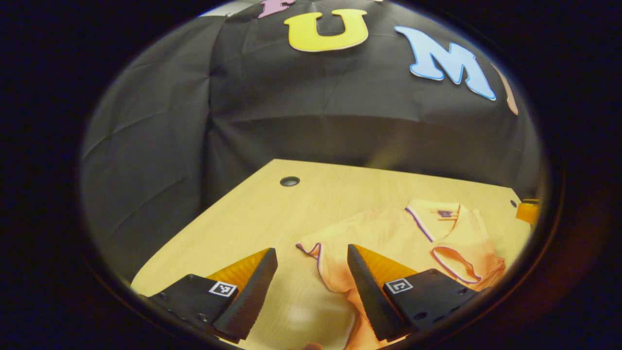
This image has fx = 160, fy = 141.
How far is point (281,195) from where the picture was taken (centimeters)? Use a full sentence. The camera sees point (281,195) at a depth of 35.6 cm.
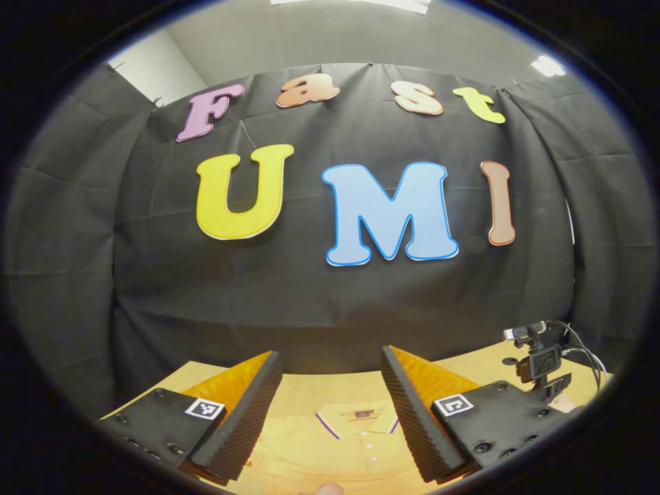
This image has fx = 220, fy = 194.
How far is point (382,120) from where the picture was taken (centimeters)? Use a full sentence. The camera sees point (382,120) at a depth of 61.8 cm.
